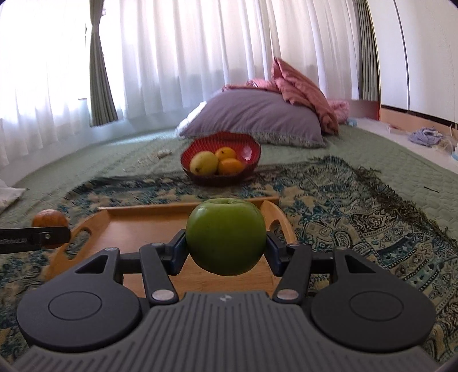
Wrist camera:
- Advising a photographer using on-camera flash on two matching objects: which risks being underexposed, the yellow mango or the green apple?
= the yellow mango
- Starting at the camera, which would the arm touch after the longer straight move, the green apple or the yellow mango?
= the yellow mango
